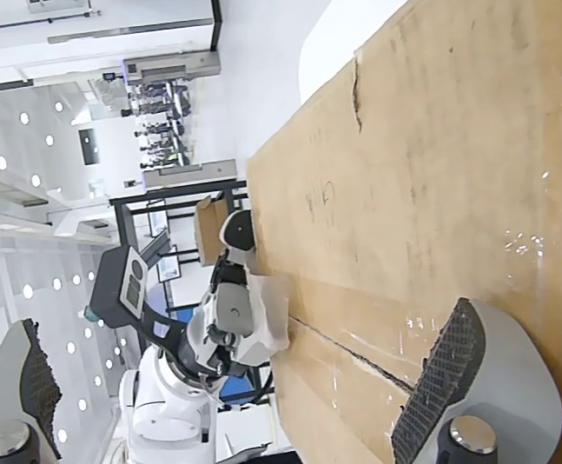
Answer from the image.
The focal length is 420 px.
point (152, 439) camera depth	0.417m
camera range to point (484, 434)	0.069m
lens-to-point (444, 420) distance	0.076m
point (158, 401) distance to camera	0.406m
